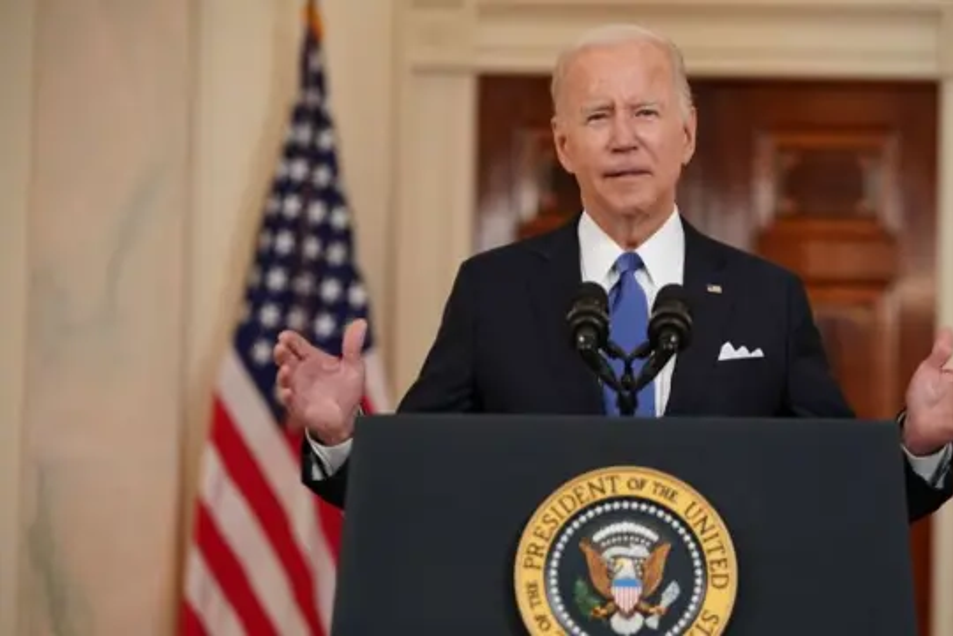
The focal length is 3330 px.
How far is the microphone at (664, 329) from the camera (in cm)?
398.8
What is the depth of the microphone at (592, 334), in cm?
396.5
